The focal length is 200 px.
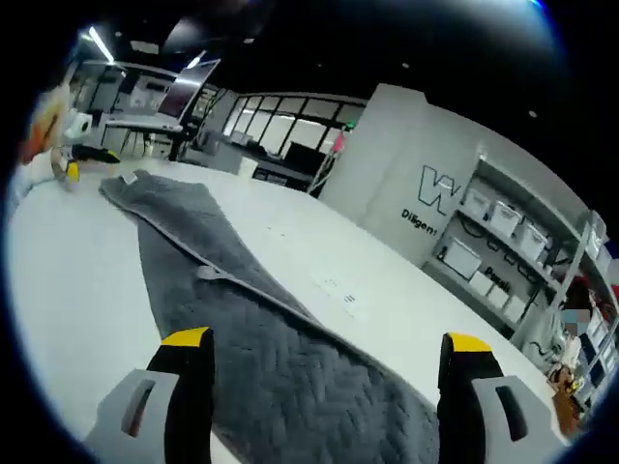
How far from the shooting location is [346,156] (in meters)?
2.666

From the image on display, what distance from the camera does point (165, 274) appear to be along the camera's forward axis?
174 millimetres

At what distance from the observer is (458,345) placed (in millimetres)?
77

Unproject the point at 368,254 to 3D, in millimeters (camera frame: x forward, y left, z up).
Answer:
(628, -151, -44)

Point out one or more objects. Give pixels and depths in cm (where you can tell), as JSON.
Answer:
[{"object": "tabletop", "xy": [77, 279]}, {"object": "towel", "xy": [261, 337], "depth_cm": 17.4}]

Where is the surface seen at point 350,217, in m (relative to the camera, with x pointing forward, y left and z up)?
(2.727, -0.402, 0.307)

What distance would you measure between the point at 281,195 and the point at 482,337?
901mm

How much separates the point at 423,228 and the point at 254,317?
2487 mm

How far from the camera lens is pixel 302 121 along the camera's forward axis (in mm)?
4028

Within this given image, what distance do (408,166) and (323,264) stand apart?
8.033 feet

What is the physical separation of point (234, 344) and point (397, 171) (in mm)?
2702

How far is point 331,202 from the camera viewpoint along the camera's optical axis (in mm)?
2826

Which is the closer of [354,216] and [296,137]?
[354,216]

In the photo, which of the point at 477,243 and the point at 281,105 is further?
the point at 281,105

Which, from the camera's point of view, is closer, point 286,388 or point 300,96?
point 286,388

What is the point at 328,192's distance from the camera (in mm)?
2831

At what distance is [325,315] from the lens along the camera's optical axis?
26.6cm

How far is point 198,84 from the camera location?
391 mm
